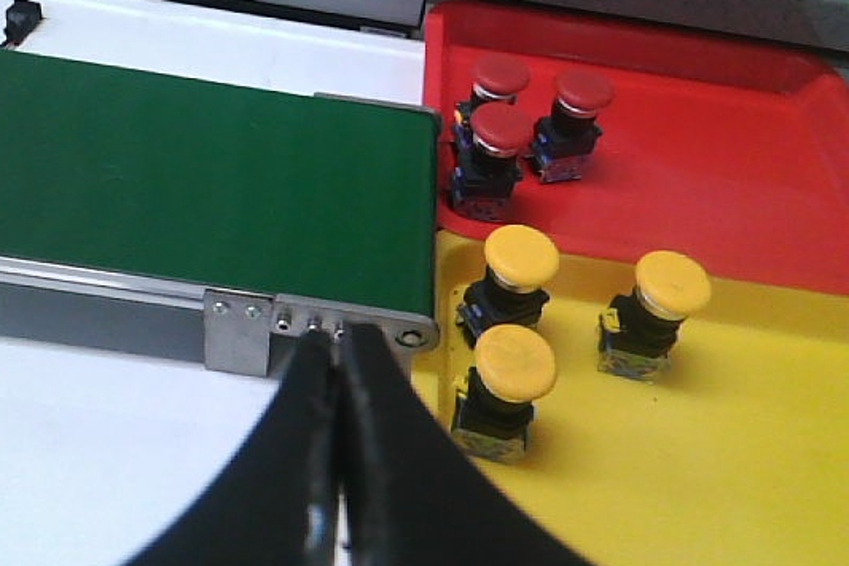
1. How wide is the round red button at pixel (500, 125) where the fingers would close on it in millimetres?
34
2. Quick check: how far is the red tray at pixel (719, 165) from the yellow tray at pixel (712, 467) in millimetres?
243
